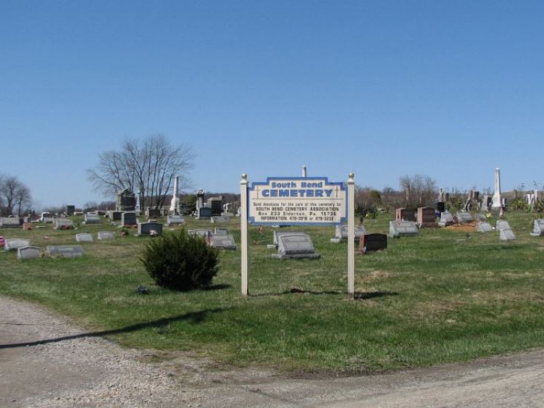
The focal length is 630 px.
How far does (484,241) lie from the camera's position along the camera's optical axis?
25727mm

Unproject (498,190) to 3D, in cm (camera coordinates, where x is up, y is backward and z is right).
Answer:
(109, -4890, 1793)

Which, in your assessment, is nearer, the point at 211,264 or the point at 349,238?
the point at 349,238

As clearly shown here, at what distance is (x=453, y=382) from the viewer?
686cm

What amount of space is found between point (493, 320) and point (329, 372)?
5368 mm

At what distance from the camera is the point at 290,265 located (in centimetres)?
1959

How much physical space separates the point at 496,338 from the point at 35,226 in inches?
1889

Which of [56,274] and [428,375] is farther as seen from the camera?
[56,274]

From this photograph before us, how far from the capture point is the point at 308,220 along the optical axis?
13.2 metres

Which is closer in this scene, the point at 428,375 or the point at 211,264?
the point at 428,375

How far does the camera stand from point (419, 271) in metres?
17.1

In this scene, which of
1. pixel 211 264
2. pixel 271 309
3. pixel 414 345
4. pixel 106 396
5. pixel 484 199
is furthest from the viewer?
pixel 484 199

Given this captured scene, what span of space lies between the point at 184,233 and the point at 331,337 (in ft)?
20.9

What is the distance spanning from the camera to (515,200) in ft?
164

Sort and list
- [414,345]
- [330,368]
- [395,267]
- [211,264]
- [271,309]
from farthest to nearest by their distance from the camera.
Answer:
[395,267]
[211,264]
[271,309]
[414,345]
[330,368]

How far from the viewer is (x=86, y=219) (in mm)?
52885

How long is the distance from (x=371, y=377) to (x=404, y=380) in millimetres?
395

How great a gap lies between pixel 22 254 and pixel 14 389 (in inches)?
776

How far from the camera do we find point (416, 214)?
37734 mm

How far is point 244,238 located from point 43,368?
6.16m

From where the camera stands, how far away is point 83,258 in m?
24.6

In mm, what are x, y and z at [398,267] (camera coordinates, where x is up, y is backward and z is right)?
(-1847, -18263, 3691)

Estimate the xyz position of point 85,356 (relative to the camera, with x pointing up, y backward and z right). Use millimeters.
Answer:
(-1943, -8181, -2373)
